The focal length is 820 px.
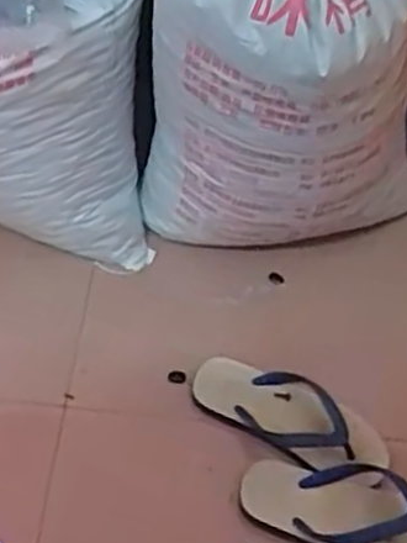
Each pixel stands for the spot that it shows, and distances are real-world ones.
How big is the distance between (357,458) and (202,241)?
35.3cm

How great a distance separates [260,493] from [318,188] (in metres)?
0.36

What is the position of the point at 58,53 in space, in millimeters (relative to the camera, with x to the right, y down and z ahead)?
(-161, -242, 898)

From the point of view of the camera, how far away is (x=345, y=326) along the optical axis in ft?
3.59

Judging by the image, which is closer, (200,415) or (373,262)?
(200,415)

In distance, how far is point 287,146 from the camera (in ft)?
3.07

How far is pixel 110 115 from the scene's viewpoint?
1025 mm

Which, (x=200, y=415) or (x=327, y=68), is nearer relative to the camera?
(x=327, y=68)

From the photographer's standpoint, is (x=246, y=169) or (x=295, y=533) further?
(x=246, y=169)

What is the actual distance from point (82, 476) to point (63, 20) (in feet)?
1.68

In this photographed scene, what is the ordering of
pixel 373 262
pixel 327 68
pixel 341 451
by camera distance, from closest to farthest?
1. pixel 327 68
2. pixel 341 451
3. pixel 373 262

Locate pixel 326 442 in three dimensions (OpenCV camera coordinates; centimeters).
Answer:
(13.4, 18.5, 91.5)

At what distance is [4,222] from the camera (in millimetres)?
1094

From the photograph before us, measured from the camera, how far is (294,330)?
107.3 centimetres

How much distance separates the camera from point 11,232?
3.627ft

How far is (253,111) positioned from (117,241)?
0.933ft

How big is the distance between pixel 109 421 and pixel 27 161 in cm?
32.6

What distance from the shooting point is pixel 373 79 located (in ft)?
2.89

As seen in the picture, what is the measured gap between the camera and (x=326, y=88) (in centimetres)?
86.0

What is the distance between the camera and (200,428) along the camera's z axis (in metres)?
0.96

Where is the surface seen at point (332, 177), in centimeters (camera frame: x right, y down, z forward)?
(15.5, -11.4, 98.6)

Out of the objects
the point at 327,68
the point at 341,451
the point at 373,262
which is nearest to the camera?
the point at 327,68
